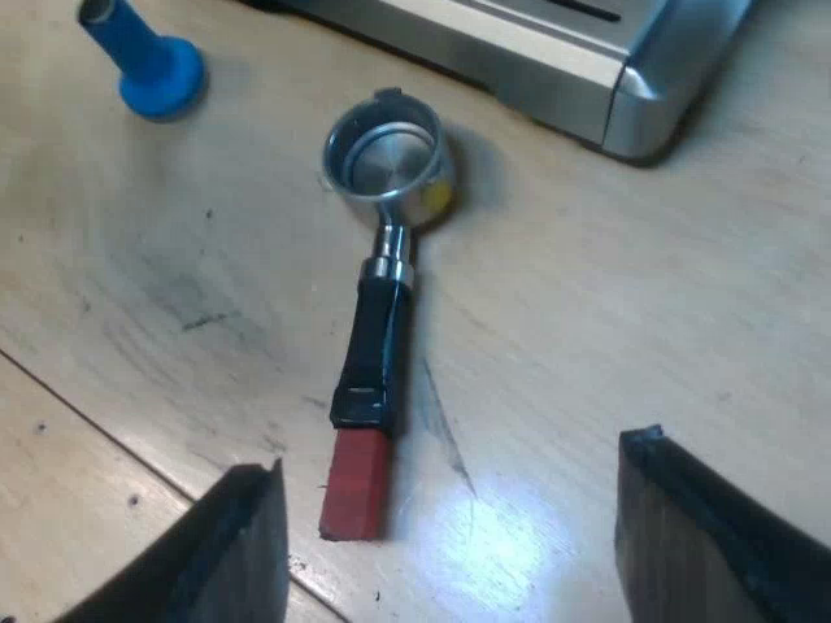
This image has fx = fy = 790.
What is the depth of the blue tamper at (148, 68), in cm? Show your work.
True size: about 7.1 cm
Edges: (78, 23), (196, 99)
Size in the image = sqrt((196 - 78)^2 + (99 - 23)^2) = 140 px
Distance = focal length * true size / size in the image = 790 * 7.1 / 140 = 40.1 cm
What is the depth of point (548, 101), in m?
0.368
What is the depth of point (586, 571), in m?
0.325
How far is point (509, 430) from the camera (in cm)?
35.1
